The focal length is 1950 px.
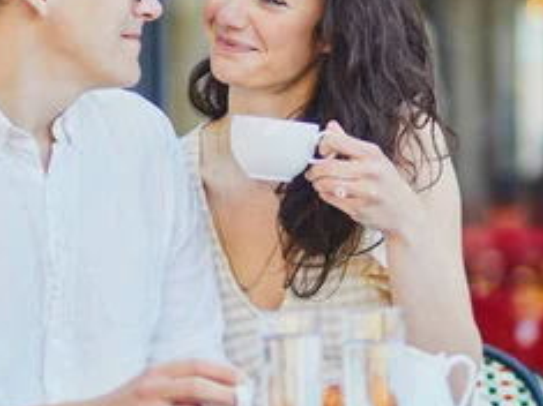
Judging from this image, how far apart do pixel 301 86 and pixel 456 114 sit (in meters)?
9.69

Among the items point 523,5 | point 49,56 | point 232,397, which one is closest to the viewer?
point 232,397

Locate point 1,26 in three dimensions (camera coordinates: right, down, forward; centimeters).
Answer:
(-34, -22, 247)

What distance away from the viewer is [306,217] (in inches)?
108

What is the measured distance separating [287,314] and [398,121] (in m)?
0.78

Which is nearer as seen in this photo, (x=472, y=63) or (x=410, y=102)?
(x=410, y=102)

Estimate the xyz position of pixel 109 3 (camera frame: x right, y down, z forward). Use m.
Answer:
(-0.20, -0.25, 2.46)

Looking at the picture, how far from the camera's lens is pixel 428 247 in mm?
2577

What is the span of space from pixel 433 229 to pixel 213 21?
465 millimetres

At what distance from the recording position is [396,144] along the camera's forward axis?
2785 millimetres

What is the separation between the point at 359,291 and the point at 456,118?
32.3 feet

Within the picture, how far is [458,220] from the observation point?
2.77 metres

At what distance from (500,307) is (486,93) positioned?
5.98m

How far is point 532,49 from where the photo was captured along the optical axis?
12.9 meters

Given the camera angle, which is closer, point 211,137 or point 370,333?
point 370,333

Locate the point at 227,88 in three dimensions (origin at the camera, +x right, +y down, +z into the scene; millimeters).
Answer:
(-68, -177, 3009)

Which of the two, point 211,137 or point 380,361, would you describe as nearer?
point 380,361

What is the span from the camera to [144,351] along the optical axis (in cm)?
256

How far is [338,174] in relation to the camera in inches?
96.4

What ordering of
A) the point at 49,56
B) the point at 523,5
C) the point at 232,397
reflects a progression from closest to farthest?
the point at 232,397 < the point at 49,56 < the point at 523,5

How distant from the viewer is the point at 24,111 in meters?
2.47

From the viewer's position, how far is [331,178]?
2.45 m

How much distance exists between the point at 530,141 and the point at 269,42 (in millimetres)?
10090
